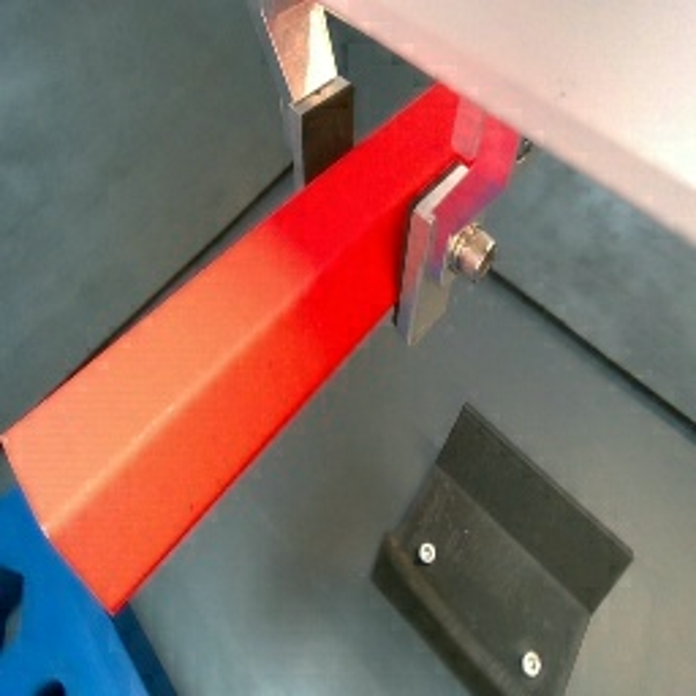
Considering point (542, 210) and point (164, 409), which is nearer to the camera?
point (164, 409)

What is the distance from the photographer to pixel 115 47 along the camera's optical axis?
0.335 m

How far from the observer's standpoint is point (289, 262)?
0.363 feet

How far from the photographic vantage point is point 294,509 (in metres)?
0.300

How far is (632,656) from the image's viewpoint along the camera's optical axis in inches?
10.42

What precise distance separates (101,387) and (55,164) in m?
0.300

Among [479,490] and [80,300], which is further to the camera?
[80,300]

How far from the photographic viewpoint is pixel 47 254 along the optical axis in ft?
1.046

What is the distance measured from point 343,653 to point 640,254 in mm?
313

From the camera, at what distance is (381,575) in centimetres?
28.0

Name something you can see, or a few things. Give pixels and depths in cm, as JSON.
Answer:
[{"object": "board", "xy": [39, 626], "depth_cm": 22.2}, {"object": "fixture", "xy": [504, 558], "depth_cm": 28.1}]

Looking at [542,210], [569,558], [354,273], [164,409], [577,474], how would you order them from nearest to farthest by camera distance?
[164,409] < [354,273] < [569,558] < [577,474] < [542,210]

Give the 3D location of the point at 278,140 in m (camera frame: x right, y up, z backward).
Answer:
(-0.061, 0.158, -0.424)

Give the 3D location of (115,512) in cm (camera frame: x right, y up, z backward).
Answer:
(-4.6, -2.5, -8.6)

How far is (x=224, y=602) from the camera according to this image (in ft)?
0.900

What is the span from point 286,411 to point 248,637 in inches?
7.82

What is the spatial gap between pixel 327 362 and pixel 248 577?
0.661 feet

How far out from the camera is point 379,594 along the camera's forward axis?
0.911 ft
